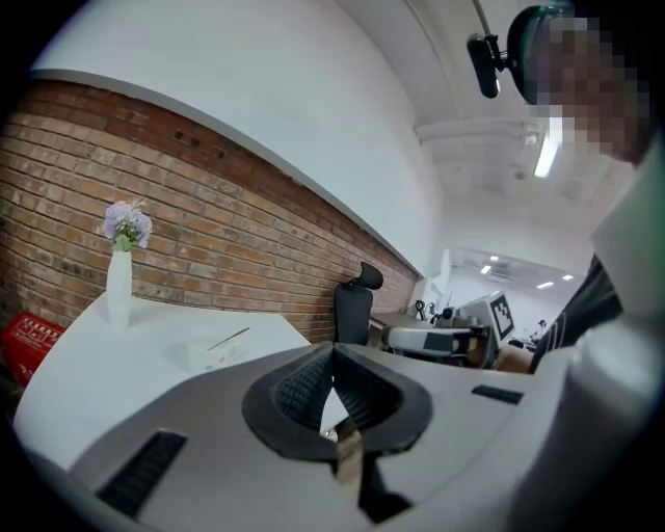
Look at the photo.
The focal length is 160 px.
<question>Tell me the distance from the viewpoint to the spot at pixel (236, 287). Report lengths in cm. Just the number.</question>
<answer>65</answer>
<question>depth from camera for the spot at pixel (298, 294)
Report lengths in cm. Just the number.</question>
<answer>91</answer>
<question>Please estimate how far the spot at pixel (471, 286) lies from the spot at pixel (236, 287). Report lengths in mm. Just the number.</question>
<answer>7211</answer>
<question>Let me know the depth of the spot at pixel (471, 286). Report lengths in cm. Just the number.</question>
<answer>490</answer>
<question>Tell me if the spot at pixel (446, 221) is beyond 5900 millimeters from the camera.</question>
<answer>no</answer>
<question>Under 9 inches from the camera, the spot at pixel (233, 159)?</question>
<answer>no</answer>
